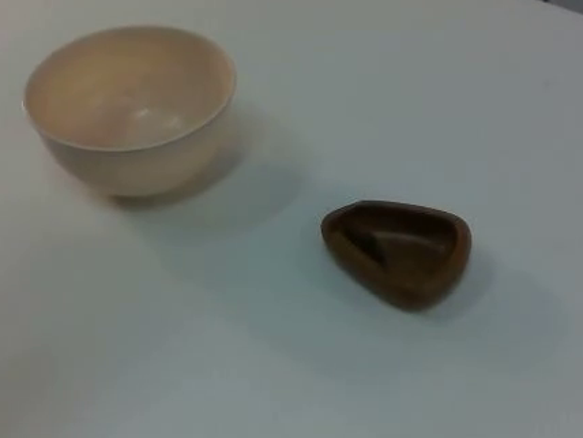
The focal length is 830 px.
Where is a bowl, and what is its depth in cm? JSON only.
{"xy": [125, 104], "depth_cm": 63.5}
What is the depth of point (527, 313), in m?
0.51
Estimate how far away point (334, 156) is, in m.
0.61
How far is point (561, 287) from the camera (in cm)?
51.8
